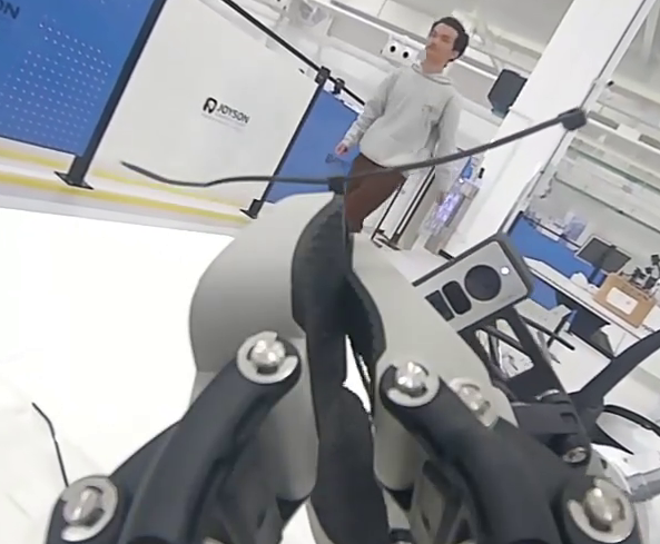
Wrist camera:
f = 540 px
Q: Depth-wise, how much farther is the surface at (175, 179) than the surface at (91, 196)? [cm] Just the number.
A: 48
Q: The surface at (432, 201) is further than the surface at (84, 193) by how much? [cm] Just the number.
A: 299
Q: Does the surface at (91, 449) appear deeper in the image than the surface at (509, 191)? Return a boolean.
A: False
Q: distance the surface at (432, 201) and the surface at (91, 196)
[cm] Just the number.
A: 368
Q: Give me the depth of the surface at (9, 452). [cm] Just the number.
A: 29
